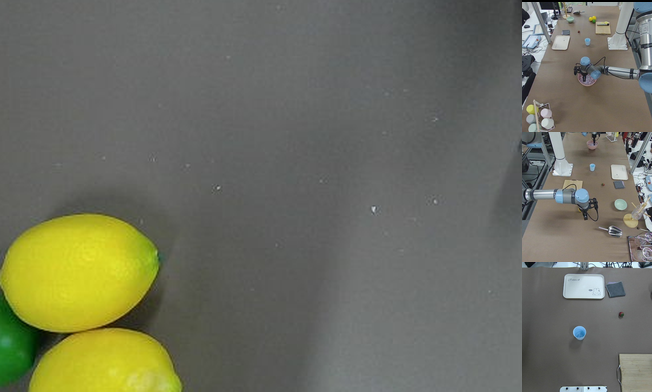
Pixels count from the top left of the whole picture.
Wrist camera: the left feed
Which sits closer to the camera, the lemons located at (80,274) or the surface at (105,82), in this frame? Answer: the lemons located at (80,274)
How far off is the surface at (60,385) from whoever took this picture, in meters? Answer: ~0.337 meters
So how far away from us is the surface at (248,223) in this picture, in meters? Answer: ~0.382 meters
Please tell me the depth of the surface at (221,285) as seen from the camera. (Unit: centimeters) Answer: ~38.3 centimeters
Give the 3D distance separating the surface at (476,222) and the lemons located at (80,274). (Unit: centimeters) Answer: ~22.7 centimeters
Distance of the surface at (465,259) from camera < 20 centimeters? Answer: no
